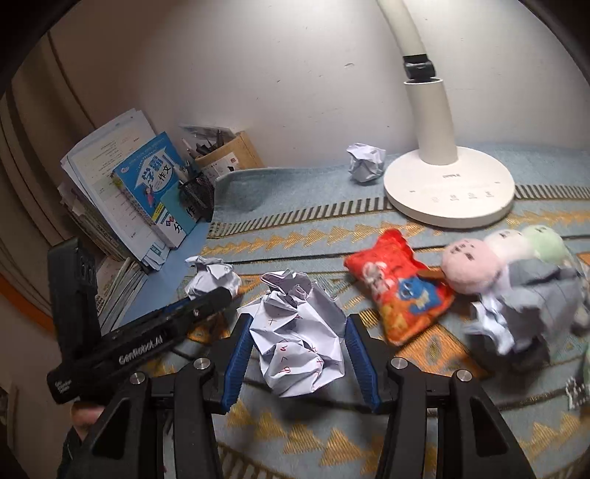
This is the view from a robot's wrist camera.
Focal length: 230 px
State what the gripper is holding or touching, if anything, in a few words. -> A crumpled ball of white paper
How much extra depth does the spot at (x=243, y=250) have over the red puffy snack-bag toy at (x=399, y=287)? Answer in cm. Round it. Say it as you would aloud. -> fifteen centimetres
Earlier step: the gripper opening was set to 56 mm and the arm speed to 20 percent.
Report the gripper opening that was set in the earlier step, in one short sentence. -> The gripper opening was set to 56 mm.
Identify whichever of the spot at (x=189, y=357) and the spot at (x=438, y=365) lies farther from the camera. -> the spot at (x=189, y=357)
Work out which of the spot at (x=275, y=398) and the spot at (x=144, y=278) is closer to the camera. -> the spot at (x=275, y=398)
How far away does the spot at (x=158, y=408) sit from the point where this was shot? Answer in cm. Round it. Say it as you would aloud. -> six centimetres
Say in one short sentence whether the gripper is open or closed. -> The gripper is partly open, with its jaws apart around an object.
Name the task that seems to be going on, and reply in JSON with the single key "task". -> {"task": "picking up crumpled paper from a cluttered table"}
